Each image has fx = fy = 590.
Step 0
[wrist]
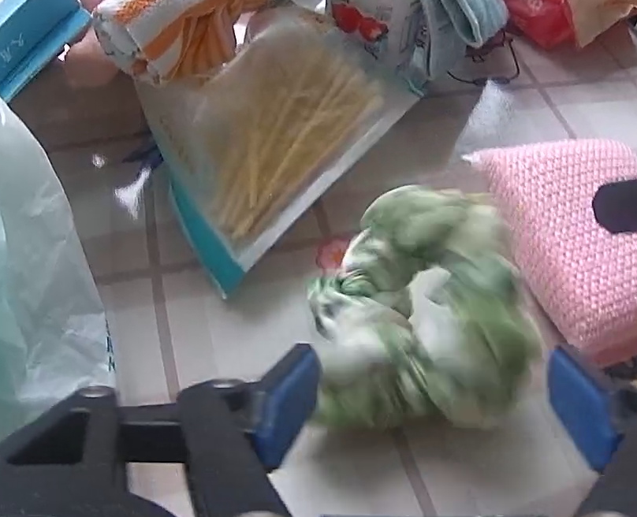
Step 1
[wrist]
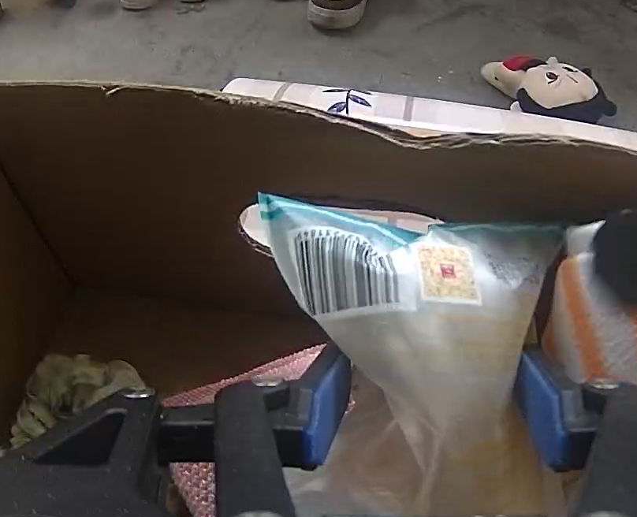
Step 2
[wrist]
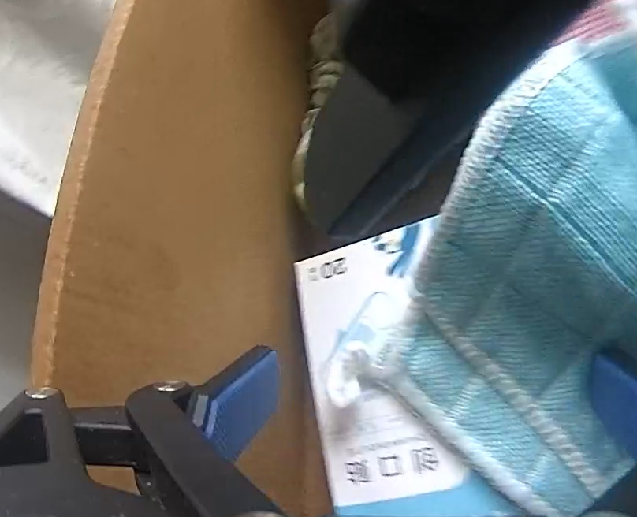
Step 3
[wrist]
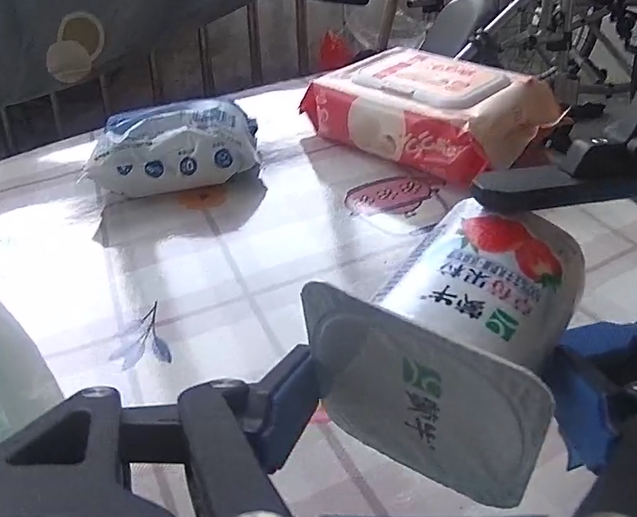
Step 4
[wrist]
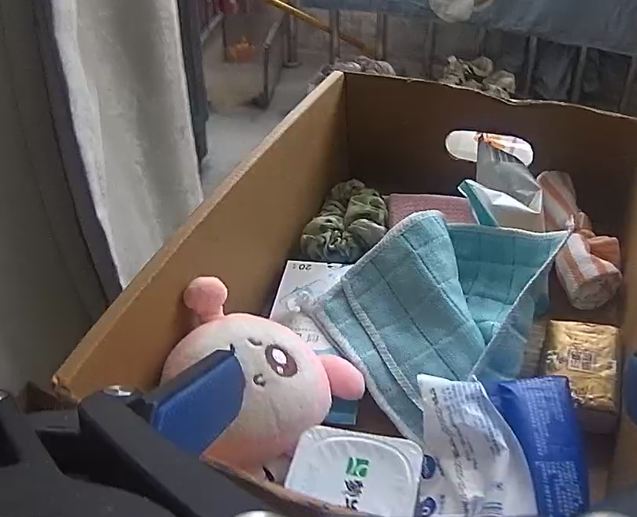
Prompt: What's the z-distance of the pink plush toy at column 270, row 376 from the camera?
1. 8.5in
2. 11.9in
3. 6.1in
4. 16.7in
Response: 2.

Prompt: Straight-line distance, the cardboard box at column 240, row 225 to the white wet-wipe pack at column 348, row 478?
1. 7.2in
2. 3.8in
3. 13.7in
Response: 1.

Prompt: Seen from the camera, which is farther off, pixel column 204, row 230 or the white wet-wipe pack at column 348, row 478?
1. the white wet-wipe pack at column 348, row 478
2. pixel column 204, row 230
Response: 2.

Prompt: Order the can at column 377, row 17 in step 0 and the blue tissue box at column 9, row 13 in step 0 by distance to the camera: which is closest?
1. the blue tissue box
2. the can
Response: 1.

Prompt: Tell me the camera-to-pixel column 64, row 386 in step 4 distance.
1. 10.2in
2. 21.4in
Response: 1.

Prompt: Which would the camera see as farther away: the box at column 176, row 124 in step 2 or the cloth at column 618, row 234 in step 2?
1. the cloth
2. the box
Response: 2.

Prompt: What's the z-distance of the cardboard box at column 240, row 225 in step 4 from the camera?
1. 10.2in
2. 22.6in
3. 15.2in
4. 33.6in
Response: 3.

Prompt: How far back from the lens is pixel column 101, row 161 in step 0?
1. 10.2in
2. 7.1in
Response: 1.

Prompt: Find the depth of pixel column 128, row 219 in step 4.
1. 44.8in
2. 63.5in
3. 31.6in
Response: 3.

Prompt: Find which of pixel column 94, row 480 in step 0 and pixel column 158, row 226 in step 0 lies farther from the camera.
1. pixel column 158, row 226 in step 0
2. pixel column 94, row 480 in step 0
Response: 1.

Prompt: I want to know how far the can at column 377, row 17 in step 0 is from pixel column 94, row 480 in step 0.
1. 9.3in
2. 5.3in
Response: 1.

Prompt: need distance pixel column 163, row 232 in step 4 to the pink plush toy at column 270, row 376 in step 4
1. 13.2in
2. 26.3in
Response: 2.

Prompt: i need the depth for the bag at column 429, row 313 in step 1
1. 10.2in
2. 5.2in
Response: 2.

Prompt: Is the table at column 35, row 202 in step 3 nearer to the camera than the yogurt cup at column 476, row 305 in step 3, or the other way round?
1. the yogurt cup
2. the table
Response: 1.

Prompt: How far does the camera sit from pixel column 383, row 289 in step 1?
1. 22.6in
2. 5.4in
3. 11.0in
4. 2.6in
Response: 2.

